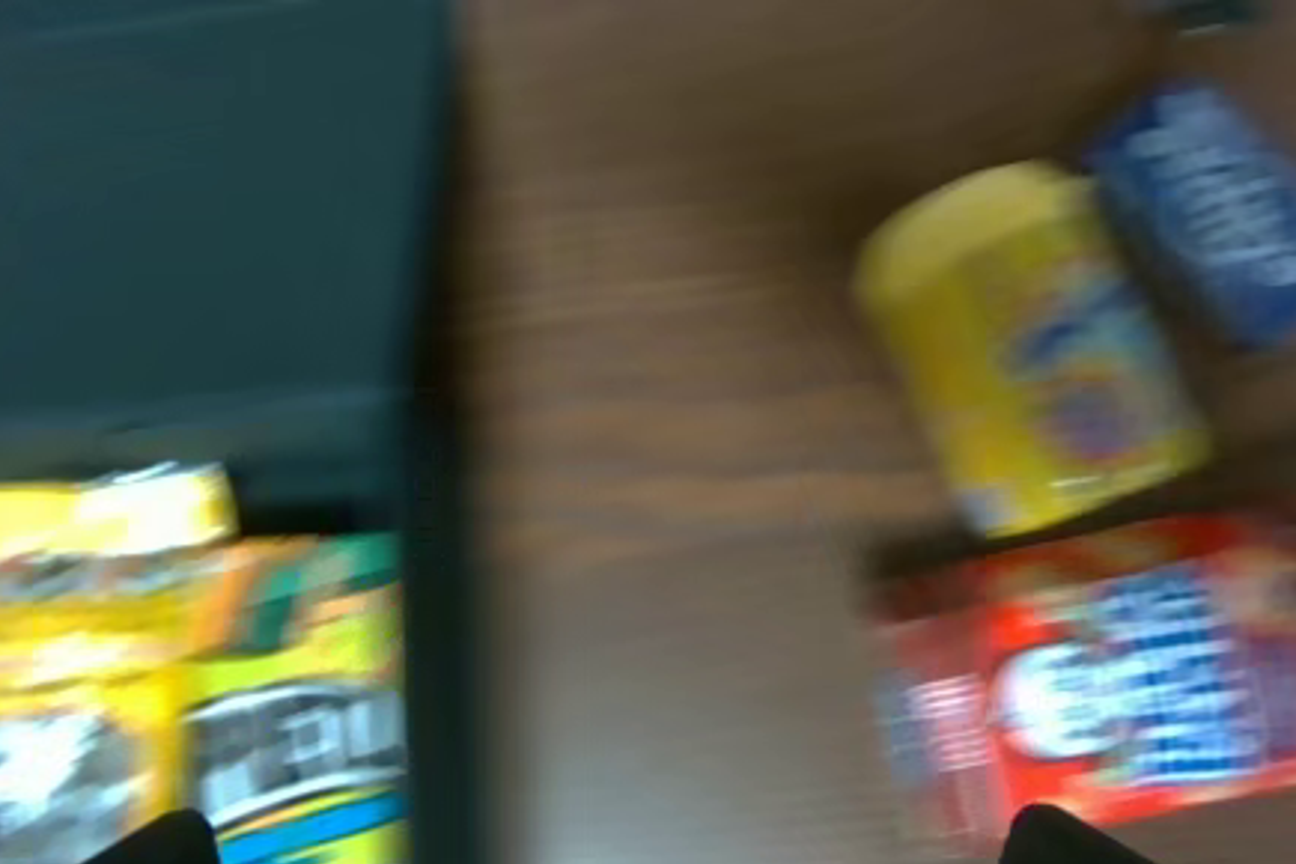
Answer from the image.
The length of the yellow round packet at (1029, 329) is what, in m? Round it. ~0.09m.
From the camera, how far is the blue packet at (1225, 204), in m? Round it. ~0.28m.
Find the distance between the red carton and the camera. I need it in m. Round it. ~0.25m.
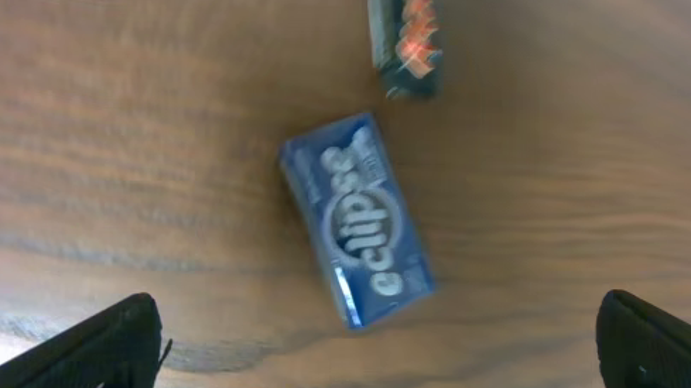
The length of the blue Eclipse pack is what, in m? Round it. ~0.08m.
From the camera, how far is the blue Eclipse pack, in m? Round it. ~0.18m.
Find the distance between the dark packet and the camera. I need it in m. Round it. ~0.20m.
